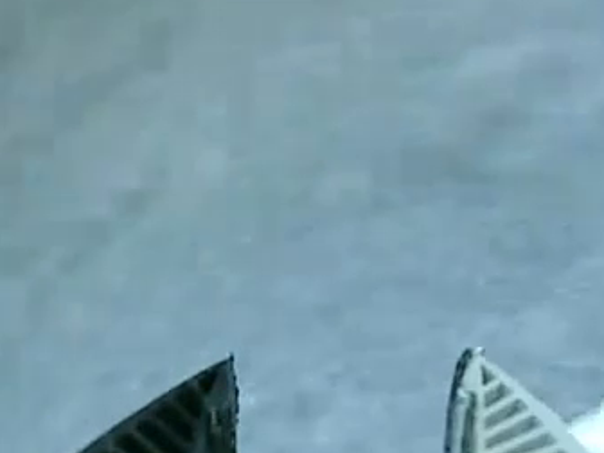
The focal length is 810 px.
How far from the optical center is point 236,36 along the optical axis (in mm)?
234

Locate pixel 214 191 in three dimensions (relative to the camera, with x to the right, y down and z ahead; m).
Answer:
(-0.026, -0.010, 0.241)

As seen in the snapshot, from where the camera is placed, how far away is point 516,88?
229 mm

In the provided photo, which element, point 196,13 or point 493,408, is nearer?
point 493,408

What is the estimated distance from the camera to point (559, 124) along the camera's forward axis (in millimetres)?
229

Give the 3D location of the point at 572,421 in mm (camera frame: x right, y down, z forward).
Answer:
(81, 58, 242)

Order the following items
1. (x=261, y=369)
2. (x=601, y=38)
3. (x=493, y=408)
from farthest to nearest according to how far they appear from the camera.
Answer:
(x=261, y=369), (x=601, y=38), (x=493, y=408)

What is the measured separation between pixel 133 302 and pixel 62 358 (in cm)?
3.0

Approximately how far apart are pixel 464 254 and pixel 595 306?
1.59 inches

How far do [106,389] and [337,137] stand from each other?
10.7 cm

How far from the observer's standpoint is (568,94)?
0.228 meters

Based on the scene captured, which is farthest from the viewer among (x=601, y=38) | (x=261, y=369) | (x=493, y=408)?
(x=261, y=369)

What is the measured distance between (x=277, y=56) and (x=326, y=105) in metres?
0.019

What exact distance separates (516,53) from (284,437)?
0.434 ft

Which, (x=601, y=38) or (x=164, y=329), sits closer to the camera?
(x=601, y=38)

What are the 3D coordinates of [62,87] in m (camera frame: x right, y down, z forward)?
(-0.071, -0.041, 0.241)

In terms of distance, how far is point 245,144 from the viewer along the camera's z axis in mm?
238

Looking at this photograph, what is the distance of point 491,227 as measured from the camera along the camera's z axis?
0.772ft

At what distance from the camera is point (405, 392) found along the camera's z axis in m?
0.245

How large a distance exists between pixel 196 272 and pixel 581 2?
0.431 feet

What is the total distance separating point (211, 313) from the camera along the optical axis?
247 mm

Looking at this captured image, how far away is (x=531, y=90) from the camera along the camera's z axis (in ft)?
0.750
